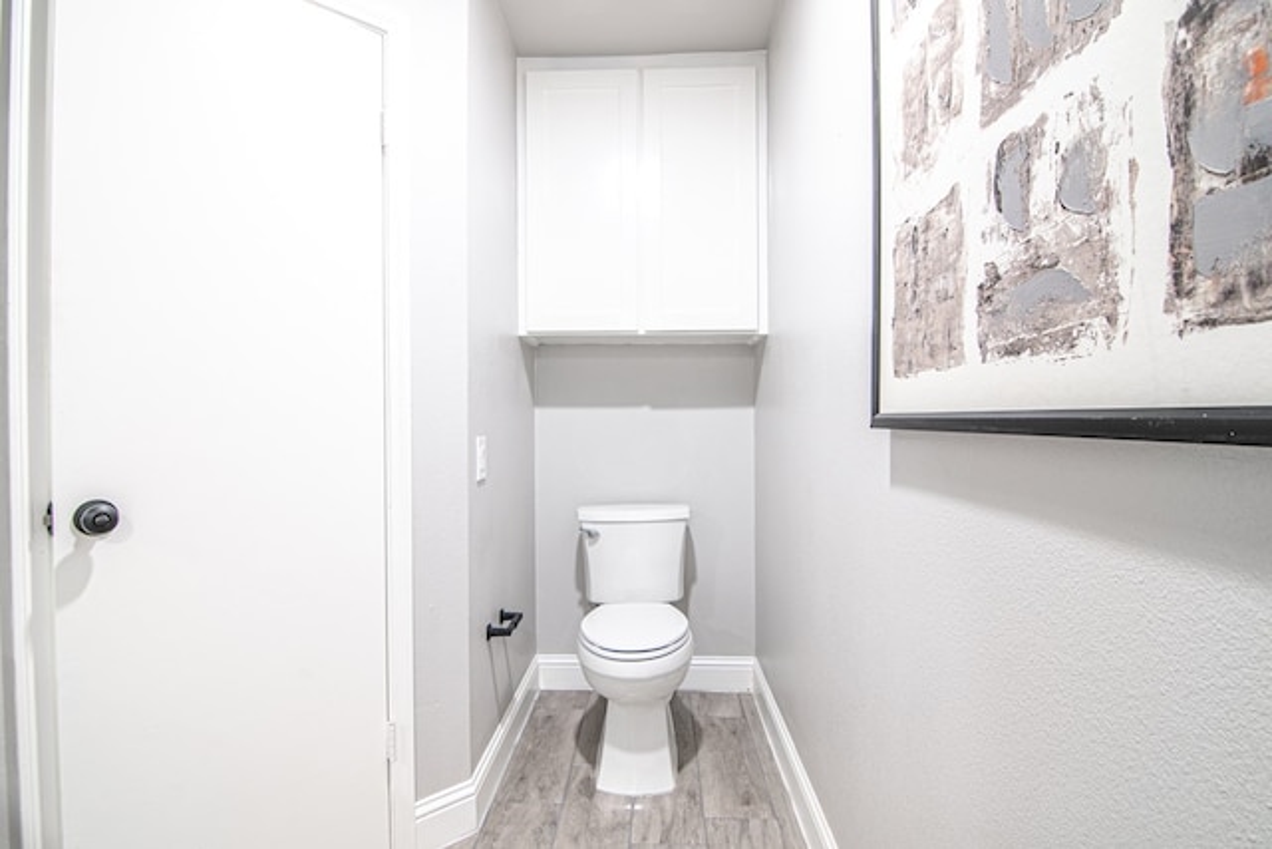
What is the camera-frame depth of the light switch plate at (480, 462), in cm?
143.6
